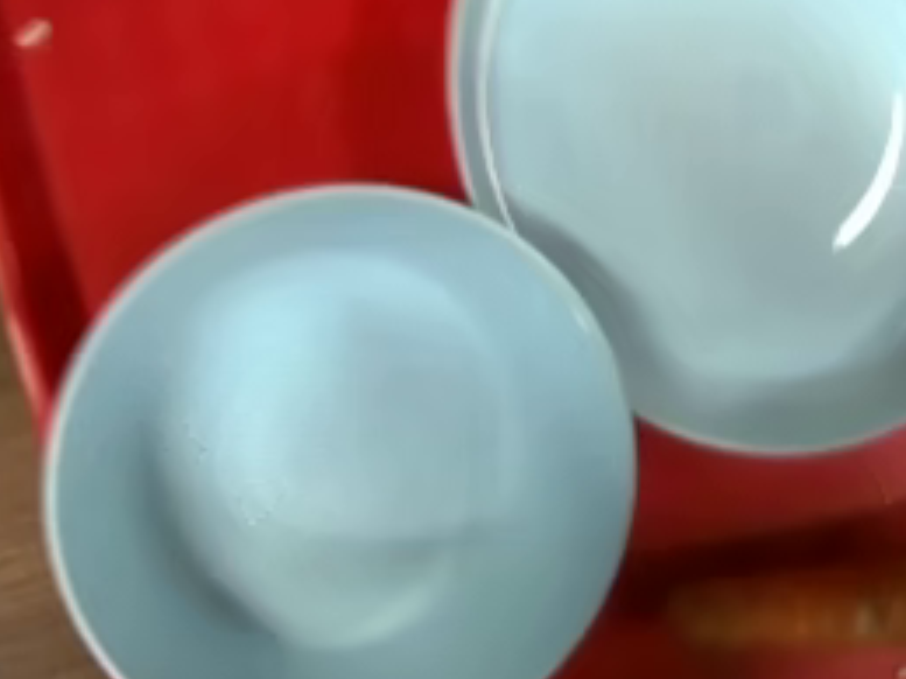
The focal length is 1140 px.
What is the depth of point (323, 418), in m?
0.271
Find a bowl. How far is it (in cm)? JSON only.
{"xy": [341, 456], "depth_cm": 27.3}
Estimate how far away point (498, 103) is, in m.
0.281
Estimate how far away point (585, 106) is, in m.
0.290
